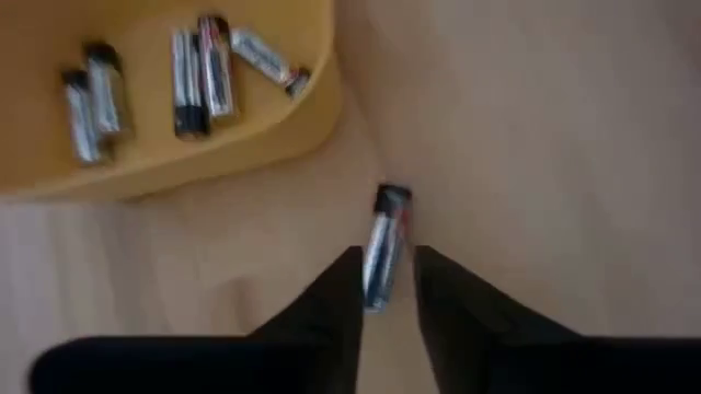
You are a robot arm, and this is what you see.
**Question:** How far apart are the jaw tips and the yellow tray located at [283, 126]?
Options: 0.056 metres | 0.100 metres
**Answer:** 0.056 metres

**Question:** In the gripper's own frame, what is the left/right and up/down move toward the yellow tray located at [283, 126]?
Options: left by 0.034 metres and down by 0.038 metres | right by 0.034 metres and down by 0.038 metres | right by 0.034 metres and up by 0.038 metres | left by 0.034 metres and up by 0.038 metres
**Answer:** left by 0.034 metres and up by 0.038 metres

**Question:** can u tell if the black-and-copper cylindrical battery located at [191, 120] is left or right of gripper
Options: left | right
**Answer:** left

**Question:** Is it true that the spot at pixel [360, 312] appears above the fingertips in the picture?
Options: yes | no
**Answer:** no

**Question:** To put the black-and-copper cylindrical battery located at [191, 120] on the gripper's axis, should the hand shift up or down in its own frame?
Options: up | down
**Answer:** up

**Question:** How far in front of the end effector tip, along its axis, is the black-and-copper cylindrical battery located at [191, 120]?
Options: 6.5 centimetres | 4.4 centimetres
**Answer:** 6.5 centimetres

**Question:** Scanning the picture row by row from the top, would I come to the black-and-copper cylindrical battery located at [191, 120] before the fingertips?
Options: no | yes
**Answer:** yes

